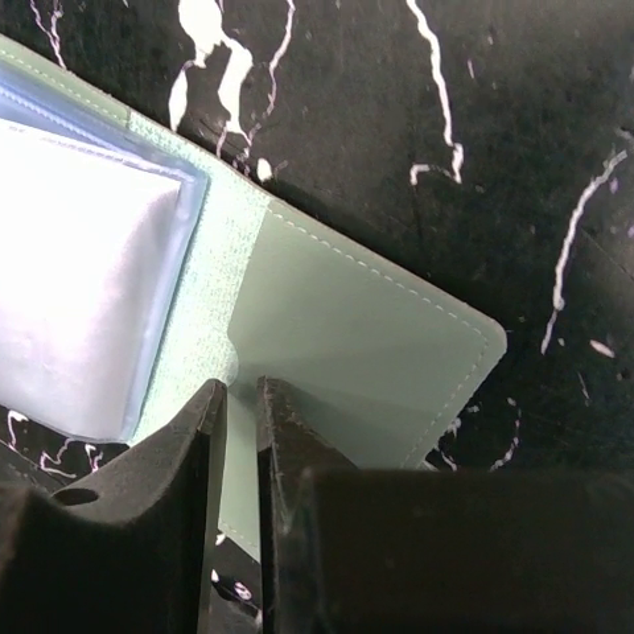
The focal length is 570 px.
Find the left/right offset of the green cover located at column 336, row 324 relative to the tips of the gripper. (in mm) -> 24 to the right
